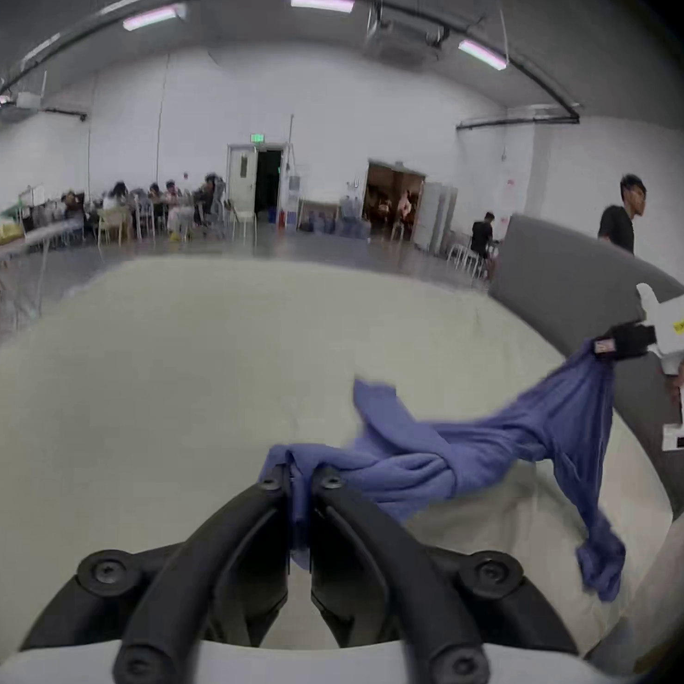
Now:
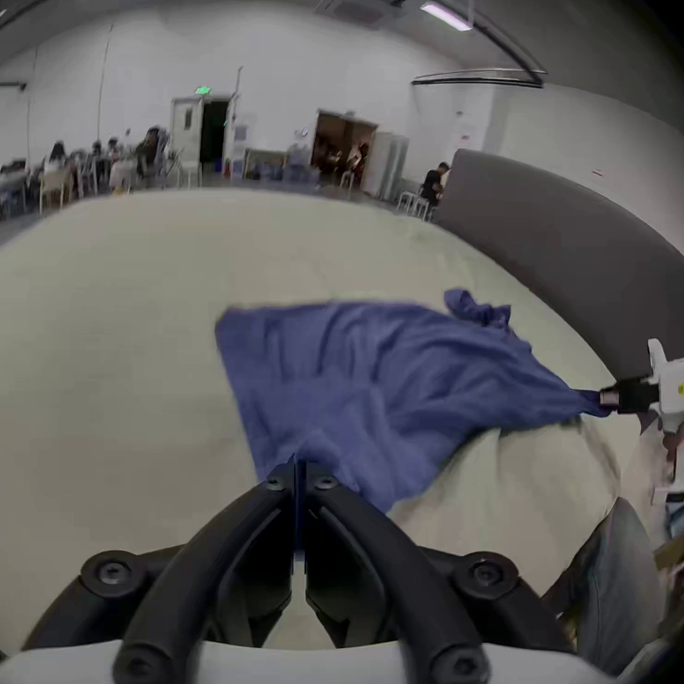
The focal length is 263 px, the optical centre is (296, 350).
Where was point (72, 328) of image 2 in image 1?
[132, 470]
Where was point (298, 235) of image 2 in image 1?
[357, 346]
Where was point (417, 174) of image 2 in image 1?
[465, 225]
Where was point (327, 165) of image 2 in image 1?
[378, 217]
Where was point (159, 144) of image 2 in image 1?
[215, 192]
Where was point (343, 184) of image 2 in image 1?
[394, 236]
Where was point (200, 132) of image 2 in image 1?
[255, 181]
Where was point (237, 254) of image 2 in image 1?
[296, 381]
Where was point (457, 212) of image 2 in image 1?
[512, 286]
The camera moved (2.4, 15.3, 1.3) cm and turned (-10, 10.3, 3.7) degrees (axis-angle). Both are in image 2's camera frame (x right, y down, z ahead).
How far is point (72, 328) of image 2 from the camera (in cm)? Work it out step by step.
Same point in image 1: (132, 470)
Lens distortion: too large to triangulate
Depth by eye ≈ 25.1 cm
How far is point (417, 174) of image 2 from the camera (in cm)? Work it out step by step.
Same point in image 1: (465, 225)
Lens distortion: too large to triangulate
Depth by eye ≈ 605.4 cm
